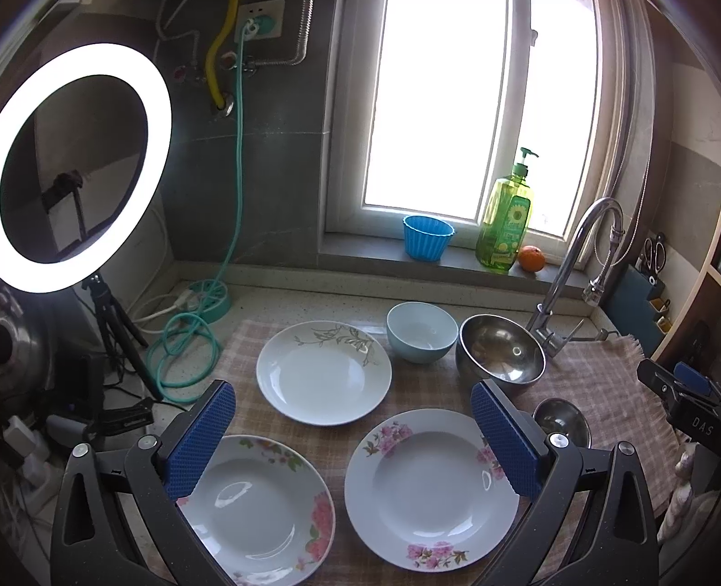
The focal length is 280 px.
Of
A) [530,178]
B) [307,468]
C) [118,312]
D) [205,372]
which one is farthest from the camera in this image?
[530,178]

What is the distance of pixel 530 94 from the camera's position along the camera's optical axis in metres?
0.465

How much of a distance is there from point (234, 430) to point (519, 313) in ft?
2.108

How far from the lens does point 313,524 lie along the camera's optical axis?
0.200 m

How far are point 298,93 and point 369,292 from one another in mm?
419

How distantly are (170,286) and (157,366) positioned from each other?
0.257 meters

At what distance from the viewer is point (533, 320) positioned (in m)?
0.465

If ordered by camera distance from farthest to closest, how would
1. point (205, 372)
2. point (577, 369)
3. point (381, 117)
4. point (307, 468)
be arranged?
point (381, 117) > point (577, 369) > point (205, 372) > point (307, 468)

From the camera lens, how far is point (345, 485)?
235 mm

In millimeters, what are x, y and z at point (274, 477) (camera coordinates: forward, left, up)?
(243, 92, -198)

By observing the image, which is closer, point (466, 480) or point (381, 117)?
point (466, 480)

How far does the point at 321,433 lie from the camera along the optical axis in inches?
12.08

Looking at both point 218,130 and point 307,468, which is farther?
point 218,130

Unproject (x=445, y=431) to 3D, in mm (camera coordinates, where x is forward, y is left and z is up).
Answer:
(301, -105, -169)

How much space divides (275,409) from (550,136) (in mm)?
853

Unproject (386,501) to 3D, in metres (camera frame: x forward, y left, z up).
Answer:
(0.231, -0.029, -0.216)

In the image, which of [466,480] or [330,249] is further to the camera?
[330,249]

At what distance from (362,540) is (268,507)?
0.105 meters

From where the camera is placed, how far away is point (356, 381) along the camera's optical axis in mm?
379

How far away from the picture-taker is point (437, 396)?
0.367m

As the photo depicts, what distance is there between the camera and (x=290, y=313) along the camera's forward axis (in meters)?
0.529

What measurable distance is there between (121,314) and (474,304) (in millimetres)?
690

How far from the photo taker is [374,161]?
23.27 inches
